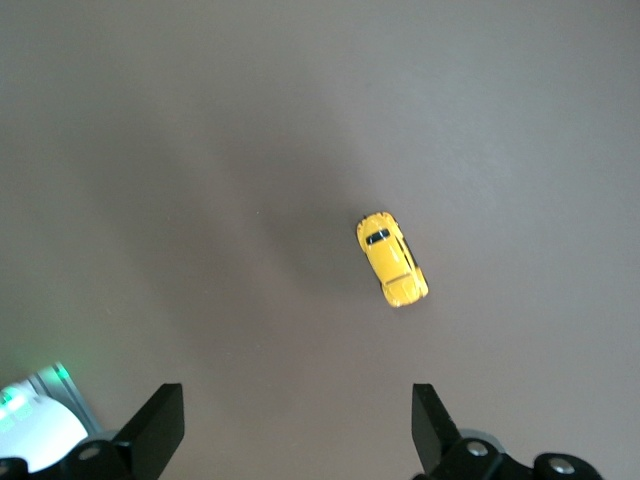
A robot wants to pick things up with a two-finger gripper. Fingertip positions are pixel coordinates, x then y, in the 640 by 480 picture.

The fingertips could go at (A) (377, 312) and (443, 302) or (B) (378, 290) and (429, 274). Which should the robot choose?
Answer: B

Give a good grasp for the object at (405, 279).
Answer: [[365, 269], [419, 247]]

